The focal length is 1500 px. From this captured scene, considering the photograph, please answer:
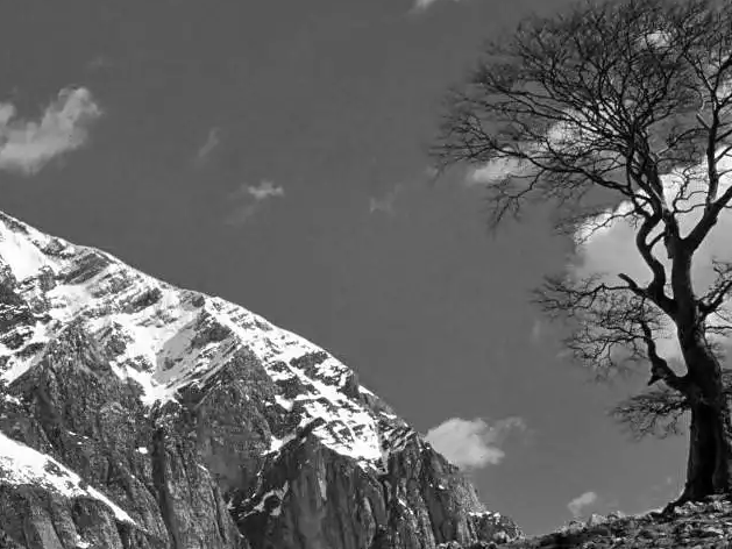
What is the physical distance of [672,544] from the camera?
29.1 metres

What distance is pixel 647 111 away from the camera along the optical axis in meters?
31.9

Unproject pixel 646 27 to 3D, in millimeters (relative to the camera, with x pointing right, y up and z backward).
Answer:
(5443, 4831, -31525)

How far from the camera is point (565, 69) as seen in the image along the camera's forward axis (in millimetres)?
32049

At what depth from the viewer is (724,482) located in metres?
32.7

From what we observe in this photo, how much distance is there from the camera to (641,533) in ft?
99.8

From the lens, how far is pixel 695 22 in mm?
31193

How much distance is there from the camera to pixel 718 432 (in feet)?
107

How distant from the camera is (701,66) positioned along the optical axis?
31448 millimetres

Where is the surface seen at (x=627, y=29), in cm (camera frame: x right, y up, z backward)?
(510, 481, -3160)

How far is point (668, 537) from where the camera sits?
29.6 m

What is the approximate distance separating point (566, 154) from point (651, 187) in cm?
186

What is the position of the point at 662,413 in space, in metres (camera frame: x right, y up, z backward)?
(6.31, -3.05, -33.55)
